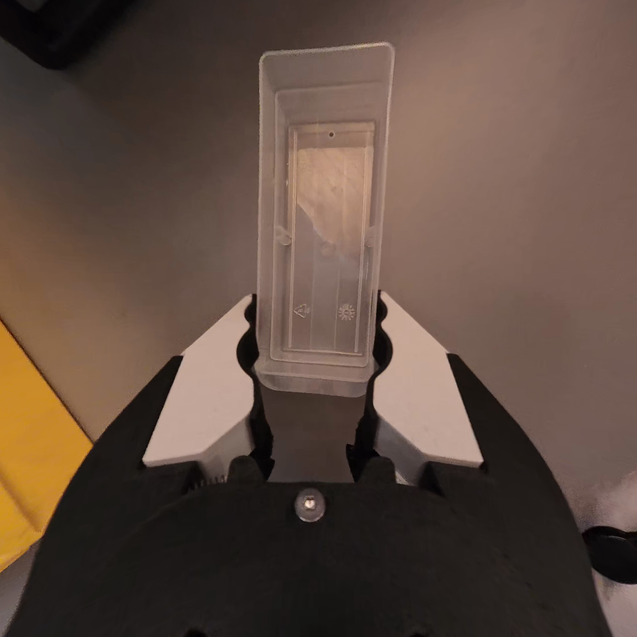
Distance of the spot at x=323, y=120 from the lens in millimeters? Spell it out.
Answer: One hundred forty-one millimetres.
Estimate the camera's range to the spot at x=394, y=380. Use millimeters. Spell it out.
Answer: Eighty-one millimetres.
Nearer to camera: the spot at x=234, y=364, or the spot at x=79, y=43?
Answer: The spot at x=234, y=364.
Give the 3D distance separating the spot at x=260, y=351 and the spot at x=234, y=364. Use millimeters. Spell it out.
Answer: Forty-three millimetres.
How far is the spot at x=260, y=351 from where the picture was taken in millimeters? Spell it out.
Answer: One hundred thirty-one millimetres.
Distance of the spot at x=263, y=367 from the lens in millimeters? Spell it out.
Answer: One hundred thirty-two millimetres.
